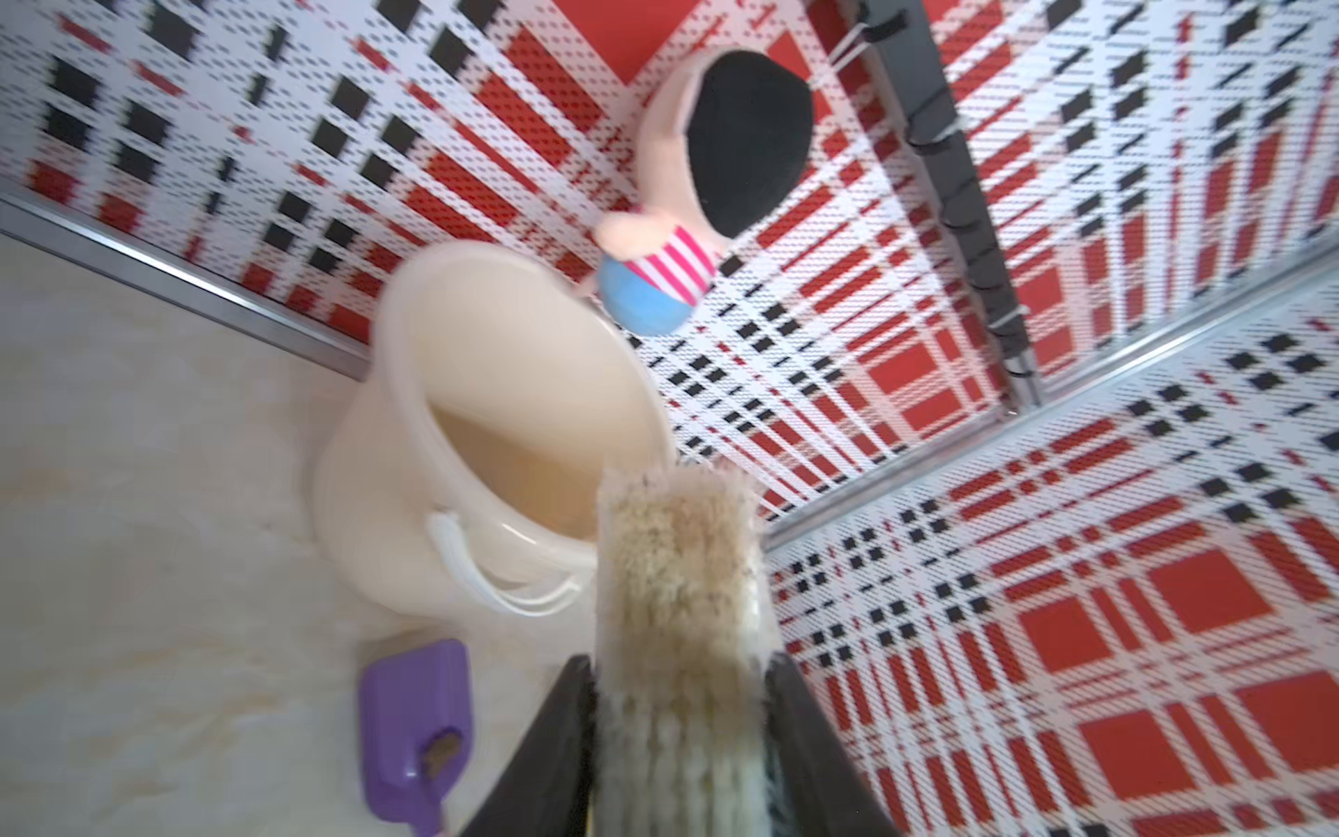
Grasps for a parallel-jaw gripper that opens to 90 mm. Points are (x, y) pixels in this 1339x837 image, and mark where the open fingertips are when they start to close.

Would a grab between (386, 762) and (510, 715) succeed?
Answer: No

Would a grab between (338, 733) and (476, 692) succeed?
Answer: Yes

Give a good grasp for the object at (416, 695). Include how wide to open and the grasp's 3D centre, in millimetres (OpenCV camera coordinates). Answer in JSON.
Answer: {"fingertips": [[339, 754], [476, 688]], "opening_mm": 90, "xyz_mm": [-172, 188, 311]}

